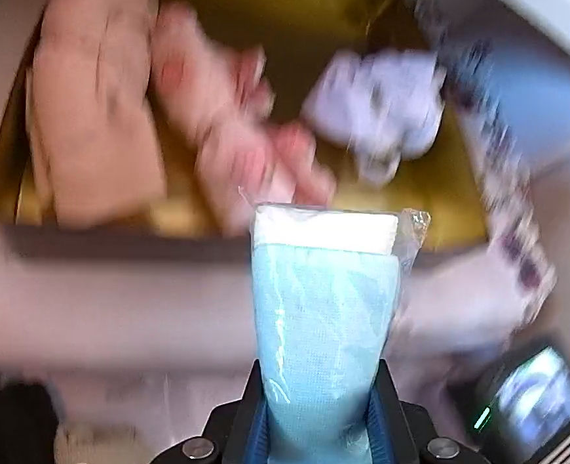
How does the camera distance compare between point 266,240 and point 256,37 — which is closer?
point 266,240

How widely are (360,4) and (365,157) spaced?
0.686ft

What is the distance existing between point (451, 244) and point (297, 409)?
193 mm

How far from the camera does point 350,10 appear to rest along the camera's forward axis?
36.6 centimetres

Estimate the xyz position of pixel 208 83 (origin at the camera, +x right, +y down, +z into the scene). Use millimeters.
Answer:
(-47, -88, 226)

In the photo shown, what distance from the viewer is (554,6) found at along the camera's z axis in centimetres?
19.1

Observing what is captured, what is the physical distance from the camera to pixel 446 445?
2.76 inches

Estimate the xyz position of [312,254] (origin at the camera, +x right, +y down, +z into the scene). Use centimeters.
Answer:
(0.6, 0.5, 9.4)

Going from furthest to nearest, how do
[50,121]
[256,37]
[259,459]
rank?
[256,37], [50,121], [259,459]

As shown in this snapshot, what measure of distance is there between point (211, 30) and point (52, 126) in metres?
0.172

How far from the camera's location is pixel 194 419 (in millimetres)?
318

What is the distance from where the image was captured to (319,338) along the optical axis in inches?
3.73

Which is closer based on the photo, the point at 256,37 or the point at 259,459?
the point at 259,459

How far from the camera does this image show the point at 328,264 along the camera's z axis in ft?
0.307

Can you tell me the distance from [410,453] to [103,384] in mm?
305

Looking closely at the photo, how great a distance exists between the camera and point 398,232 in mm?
94

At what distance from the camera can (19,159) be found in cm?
20.2

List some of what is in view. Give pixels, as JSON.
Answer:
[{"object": "clear plastic sleeve", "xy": [322, 344]}]
